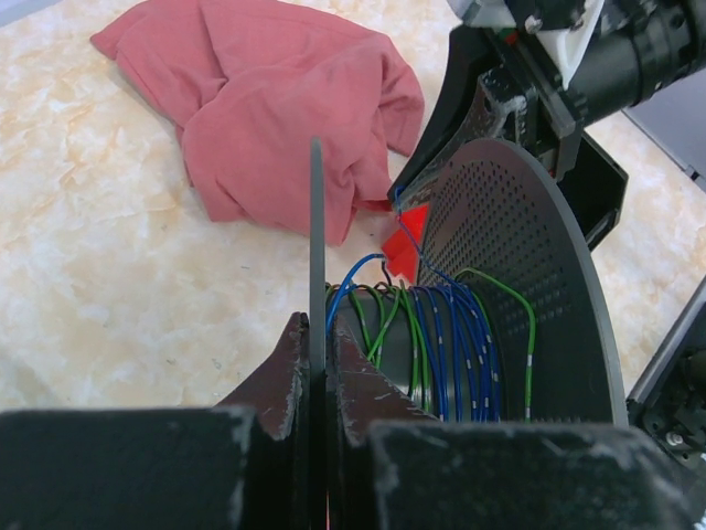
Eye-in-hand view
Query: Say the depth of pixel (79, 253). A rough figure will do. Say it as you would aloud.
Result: Three hundred ninety-nine millimetres.
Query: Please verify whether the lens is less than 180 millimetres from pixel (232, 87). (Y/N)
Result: N.
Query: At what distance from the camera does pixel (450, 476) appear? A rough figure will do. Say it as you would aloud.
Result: Thirty-one millimetres.
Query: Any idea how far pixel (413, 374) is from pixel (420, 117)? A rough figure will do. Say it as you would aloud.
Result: Four hundred forty-four millimetres.
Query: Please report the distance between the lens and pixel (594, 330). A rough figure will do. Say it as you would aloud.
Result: One hundred twenty-two millimetres.
